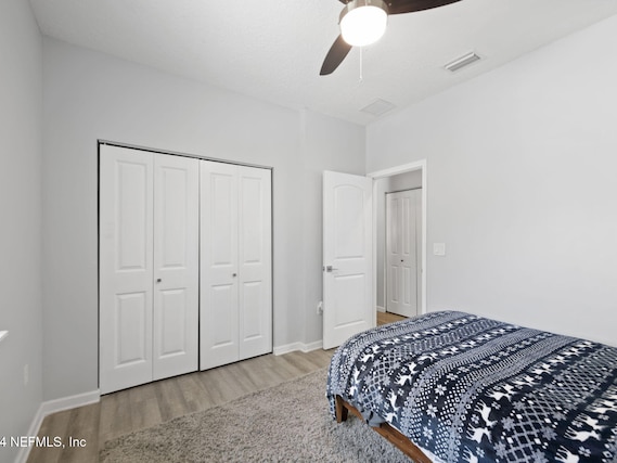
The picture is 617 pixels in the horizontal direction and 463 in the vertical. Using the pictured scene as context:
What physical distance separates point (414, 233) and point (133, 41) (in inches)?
157

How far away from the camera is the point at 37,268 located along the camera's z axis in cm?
206

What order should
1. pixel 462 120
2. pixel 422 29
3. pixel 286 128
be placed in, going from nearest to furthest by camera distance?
pixel 422 29 → pixel 462 120 → pixel 286 128

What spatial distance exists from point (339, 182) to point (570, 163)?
2074 millimetres

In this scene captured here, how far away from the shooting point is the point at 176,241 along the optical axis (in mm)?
2696

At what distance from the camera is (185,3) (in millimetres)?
1858

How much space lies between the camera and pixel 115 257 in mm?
2431

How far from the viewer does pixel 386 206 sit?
16.2 ft

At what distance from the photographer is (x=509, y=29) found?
6.77 feet

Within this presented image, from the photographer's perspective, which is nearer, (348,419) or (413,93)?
(348,419)

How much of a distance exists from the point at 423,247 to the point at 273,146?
198 cm

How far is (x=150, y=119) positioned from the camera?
2580 mm

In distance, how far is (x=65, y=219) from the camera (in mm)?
2236

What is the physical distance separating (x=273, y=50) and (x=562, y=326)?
10.0ft

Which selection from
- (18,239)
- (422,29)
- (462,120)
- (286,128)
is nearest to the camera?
(18,239)

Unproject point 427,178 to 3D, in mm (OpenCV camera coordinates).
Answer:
(1283, -569, 3110)

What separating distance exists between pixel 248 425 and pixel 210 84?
2.93 meters

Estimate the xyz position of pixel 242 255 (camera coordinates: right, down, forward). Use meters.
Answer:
(-0.69, 0.25, 3.06)

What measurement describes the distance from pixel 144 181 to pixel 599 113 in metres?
3.49

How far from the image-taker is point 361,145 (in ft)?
12.7

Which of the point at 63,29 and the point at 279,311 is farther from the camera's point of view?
the point at 279,311

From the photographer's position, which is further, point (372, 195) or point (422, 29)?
point (372, 195)

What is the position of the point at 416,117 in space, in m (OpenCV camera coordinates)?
(1.21, -1.26, 3.22)
